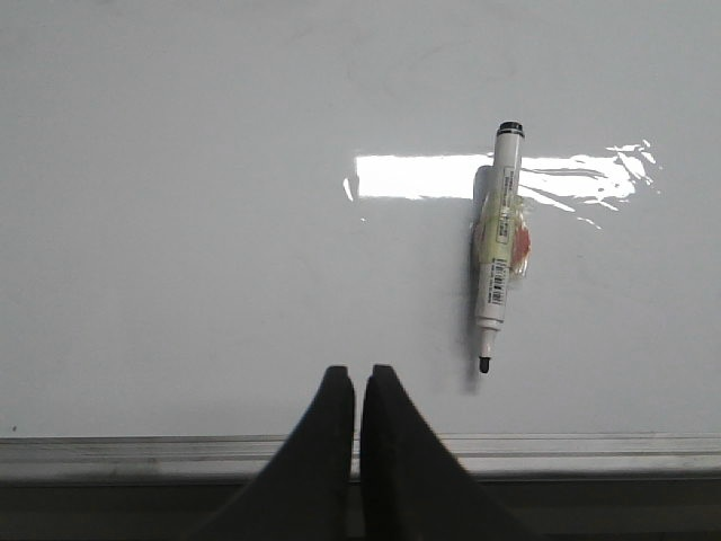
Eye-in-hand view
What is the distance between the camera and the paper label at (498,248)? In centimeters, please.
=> 28.7 centimeters
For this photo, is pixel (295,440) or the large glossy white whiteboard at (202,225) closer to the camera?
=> Pixel (295,440)
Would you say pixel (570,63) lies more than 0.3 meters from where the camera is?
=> Yes
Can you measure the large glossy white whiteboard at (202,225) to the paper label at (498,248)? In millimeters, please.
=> 160 millimeters
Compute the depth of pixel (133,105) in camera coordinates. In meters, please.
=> 0.326 meters
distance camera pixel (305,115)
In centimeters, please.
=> 33.2 centimeters
